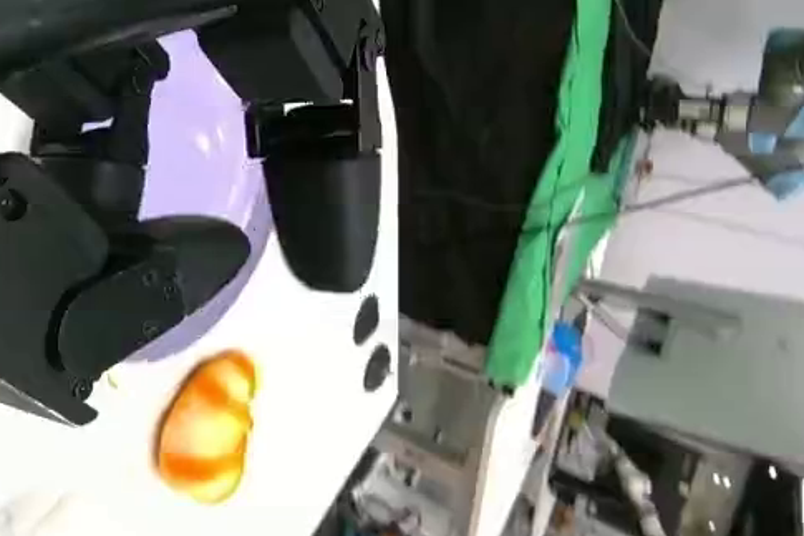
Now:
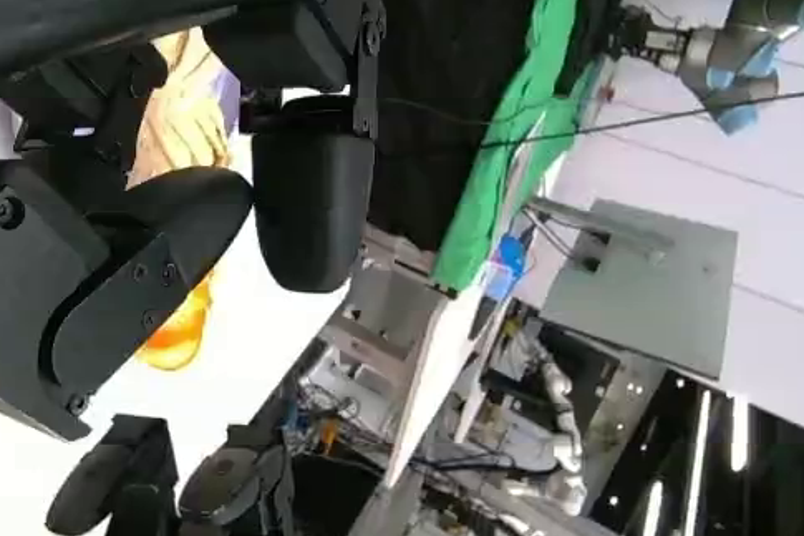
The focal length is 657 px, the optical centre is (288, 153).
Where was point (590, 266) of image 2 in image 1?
[653, 349]
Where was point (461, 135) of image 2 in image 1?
[500, 221]
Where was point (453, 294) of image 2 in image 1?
[509, 391]
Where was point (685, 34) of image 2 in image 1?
[718, 101]
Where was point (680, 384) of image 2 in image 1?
[773, 473]
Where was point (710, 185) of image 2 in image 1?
[769, 253]
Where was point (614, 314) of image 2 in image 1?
[686, 401]
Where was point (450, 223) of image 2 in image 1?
[497, 313]
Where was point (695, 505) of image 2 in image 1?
out of view
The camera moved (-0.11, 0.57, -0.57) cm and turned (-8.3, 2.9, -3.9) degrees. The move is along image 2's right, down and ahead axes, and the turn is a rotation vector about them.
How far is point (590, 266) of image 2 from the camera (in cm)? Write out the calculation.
In image 1: (653, 349)
Lens distortion: small
Corrected for the turn = (653, 349) rotated by (8.3, -2.9, 3.9) degrees = (589, 267)
Disparity in x = 589 - 590 = -1 px, too small to triangulate
Depth by eye: about 135.9 cm
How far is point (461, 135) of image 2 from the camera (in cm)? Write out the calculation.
In image 1: (500, 221)
Lens distortion: small
Corrected for the turn = (500, 221) rotated by (8.3, -2.9, 3.9) degrees = (461, 138)
Disparity in y = 138 - 135 = 3 px, too small to triangulate
Depth by eye: about 100.1 cm
